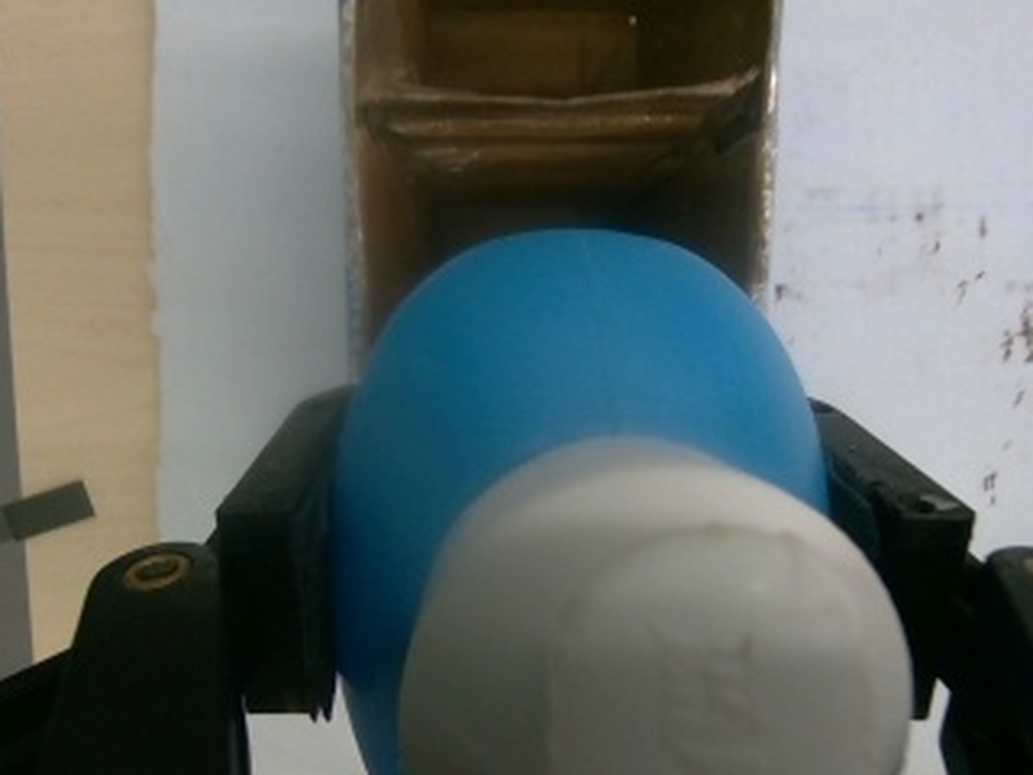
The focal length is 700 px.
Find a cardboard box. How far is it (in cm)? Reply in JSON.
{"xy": [550, 111], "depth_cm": 18.5}
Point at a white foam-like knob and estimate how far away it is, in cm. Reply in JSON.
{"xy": [660, 637], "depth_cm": 5.1}
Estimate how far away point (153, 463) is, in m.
0.359
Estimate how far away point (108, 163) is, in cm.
34.4
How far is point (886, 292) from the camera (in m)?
0.341
